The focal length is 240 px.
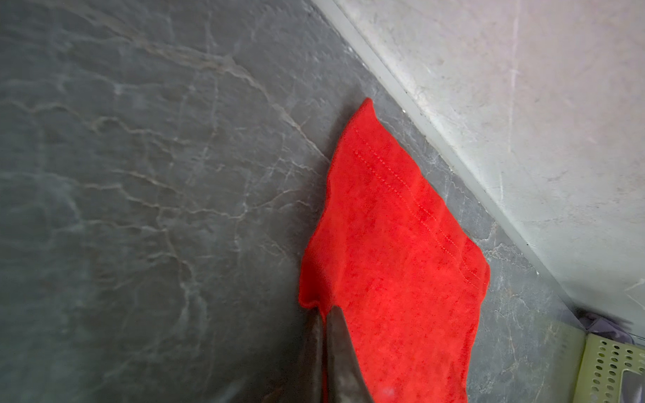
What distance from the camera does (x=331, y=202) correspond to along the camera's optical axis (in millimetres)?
100

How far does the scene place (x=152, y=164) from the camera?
0.220 feet

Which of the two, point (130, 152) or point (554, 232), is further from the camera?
point (554, 232)

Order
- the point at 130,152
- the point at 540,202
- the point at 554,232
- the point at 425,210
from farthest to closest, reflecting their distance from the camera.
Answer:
the point at 554,232 → the point at 540,202 → the point at 425,210 → the point at 130,152

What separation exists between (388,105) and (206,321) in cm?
11.8

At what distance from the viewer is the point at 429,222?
0.136 metres

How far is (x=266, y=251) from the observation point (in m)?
0.087

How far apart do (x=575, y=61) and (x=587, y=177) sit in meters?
0.104

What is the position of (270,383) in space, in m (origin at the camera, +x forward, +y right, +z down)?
(0.091, -0.019, 0.063)

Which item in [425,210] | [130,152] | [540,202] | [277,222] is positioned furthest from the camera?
[540,202]

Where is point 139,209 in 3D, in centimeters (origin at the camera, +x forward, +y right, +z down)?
(6.6, -5.0, 0.2)

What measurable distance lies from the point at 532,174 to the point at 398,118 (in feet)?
0.449

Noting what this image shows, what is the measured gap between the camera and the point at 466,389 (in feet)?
0.605

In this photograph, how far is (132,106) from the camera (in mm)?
64

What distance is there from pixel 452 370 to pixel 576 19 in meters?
0.184

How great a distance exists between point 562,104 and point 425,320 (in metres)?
0.136

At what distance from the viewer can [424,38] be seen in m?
0.119

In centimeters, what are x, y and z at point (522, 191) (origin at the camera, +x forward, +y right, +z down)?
(20.3, 17.4, -0.9)

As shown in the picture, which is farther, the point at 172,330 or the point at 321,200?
the point at 321,200

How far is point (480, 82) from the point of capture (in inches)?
5.17

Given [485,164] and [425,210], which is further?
[485,164]

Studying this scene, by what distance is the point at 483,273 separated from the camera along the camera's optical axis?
0.178 metres

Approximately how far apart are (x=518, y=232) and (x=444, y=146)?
16.6 cm
